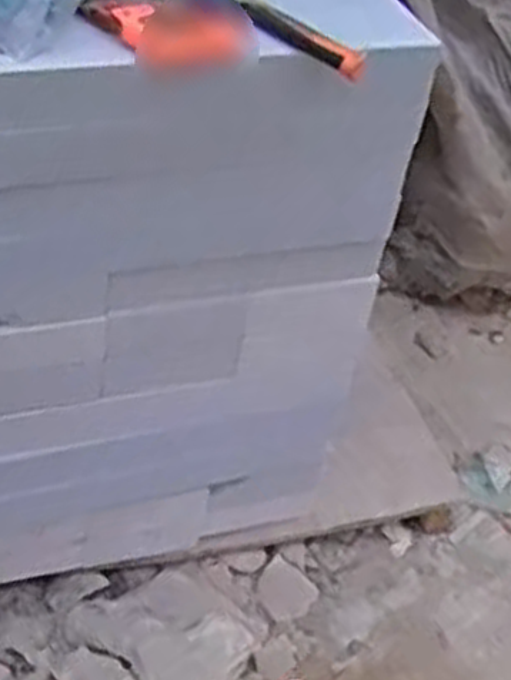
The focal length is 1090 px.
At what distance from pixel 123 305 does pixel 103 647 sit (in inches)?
24.47

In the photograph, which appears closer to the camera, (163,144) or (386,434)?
(163,144)

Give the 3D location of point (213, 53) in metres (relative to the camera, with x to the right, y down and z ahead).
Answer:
(-0.048, -0.334, 1.247)

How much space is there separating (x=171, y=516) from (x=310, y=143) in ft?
2.344

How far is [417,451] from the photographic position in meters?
2.185

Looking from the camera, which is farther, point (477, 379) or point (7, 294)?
point (477, 379)

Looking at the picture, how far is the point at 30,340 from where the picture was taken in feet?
4.799

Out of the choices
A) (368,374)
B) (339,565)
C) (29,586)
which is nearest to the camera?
(29,586)

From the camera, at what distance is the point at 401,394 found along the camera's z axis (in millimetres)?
2286

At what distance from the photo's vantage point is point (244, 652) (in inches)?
72.17

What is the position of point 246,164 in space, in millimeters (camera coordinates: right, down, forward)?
(-12, -227, 1399)

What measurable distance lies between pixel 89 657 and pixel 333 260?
29.54 inches

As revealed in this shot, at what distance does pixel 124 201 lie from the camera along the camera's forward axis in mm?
1365

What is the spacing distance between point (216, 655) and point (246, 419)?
0.398m

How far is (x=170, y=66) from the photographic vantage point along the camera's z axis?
48.66 inches

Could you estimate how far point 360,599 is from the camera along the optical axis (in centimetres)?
196.5

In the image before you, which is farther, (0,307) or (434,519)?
(434,519)

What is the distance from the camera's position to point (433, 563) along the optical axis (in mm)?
2035

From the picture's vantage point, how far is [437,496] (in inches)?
83.62

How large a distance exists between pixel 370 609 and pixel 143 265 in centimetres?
82.8

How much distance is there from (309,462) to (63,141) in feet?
2.629

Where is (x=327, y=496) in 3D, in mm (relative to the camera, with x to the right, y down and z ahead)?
(128, 284, 2049)

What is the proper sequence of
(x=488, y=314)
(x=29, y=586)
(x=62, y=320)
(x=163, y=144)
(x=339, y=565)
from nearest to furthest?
1. (x=163, y=144)
2. (x=62, y=320)
3. (x=29, y=586)
4. (x=339, y=565)
5. (x=488, y=314)
